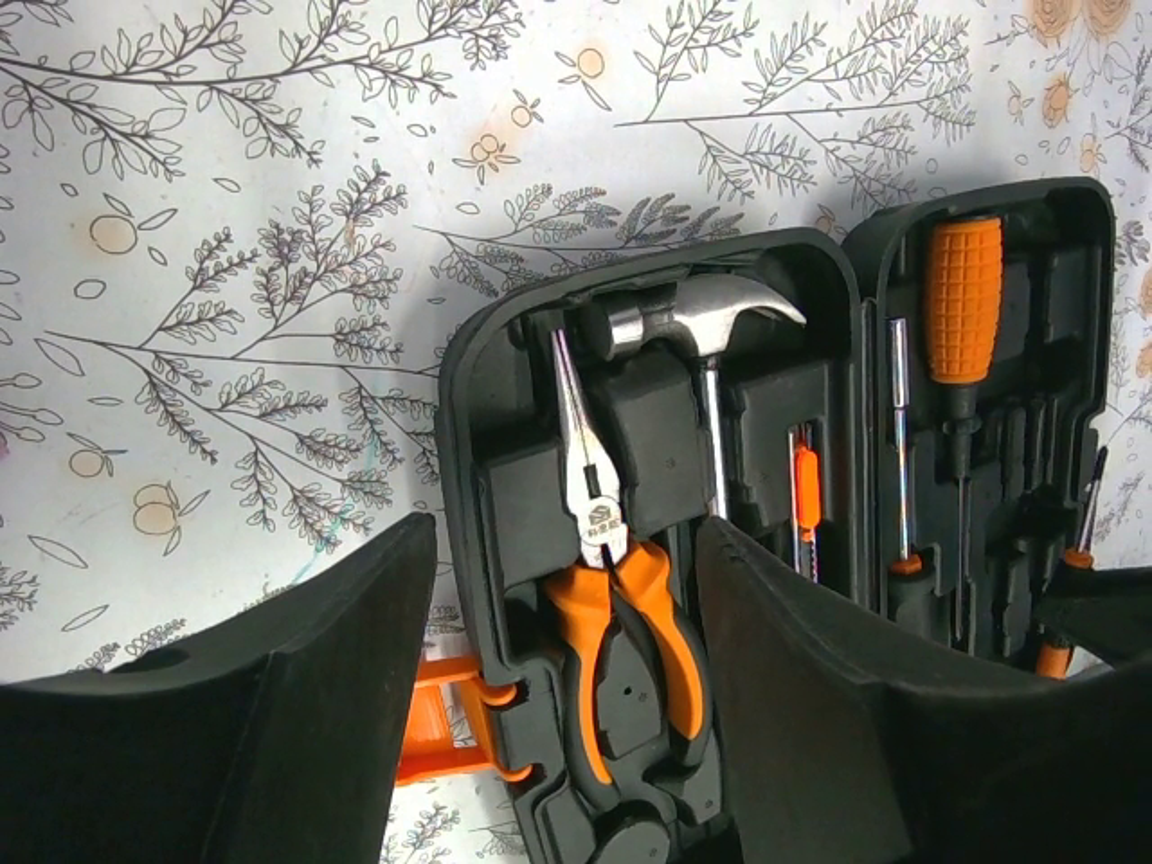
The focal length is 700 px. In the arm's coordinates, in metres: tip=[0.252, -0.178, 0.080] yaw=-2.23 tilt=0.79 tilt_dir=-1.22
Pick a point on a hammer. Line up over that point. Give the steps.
Hammer: at (690, 314)
Spot straight below the gripper: (491, 481)
Offset right in the image ≈ 0.066 m
Offset up in the image ≈ 0.042 m
Image right, in the arm's axes = (cos(yaw), sin(yaw)) = (cos(-2.23), sin(-2.23)) = (-0.612, -0.790)
Image up, in the arm's axes = (-sin(yaw), cos(yaw)) = (0.790, -0.612)
Move = offset right * image right + offset up * image up = 0.066 * (-0.612, -0.790) + 0.042 * (0.790, -0.612) = (-0.007, -0.078) m
New position = tip + move = (0.252, -0.178) + (-0.007, -0.078) = (0.245, -0.256) m
Distance to move = sqrt((-0.007)^2 + (-0.078)^2) = 0.078 m
Already lined up (within 0.02 m)? 0.078 >= 0.02, so no
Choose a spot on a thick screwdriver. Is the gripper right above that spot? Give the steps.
Thick screwdriver: at (965, 256)
Spot straight below the gripper: (491, 481)
Offset right in the image ≈ 0.187 m
Offset up in the image ≈ 0.060 m
Image right, in the arm's axes = (cos(yaw), sin(yaw)) = (cos(-2.23), sin(-2.23)) = (-0.612, -0.790)
Image up, in the arm's axes = (-sin(yaw), cos(yaw)) = (0.790, -0.612)
Move = offset right * image right + offset up * image up = 0.187 * (-0.612, -0.790) + 0.060 * (0.790, -0.612) = (-0.067, -0.184) m
New position = tip + move = (0.252, -0.178) + (-0.067, -0.184) = (0.185, -0.362) m
Distance to move = sqrt((-0.067)^2 + (-0.184)^2) = 0.196 m
Lined up (within 0.02 m)? 0.196 >= 0.02, so no
